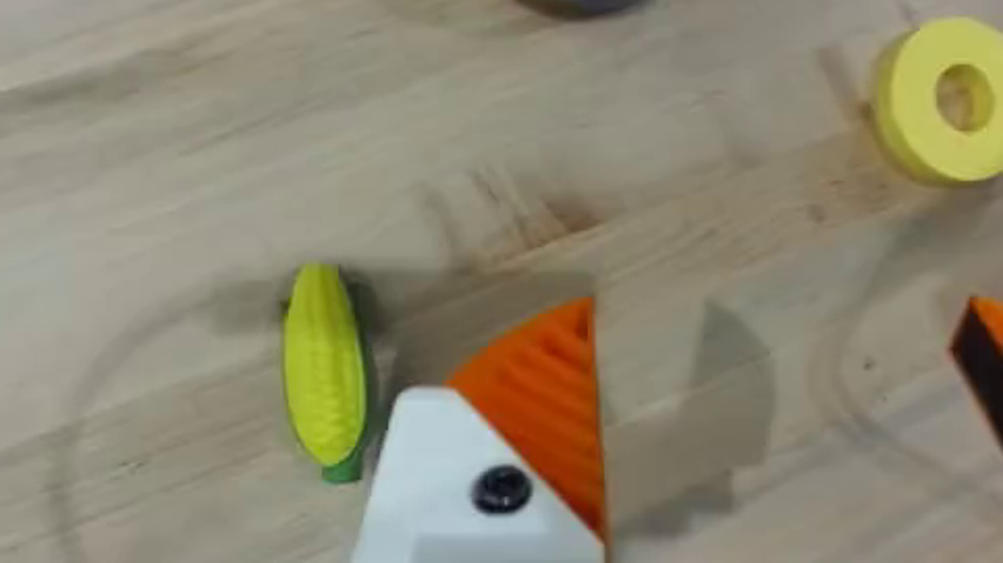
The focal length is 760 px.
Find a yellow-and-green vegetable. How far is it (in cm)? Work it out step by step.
Location: (324, 364)
Edge pixels: (328, 264), (328, 480)
Span in the image = 480 - 264 = 216 px
True span ≈ 9.3 cm
Depth = focal length * true span / span in the image = 760 * 9.3 / 216 = 32.7 cm
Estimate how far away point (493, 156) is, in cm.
37.9
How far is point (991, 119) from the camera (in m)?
0.43
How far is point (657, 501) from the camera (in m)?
0.37
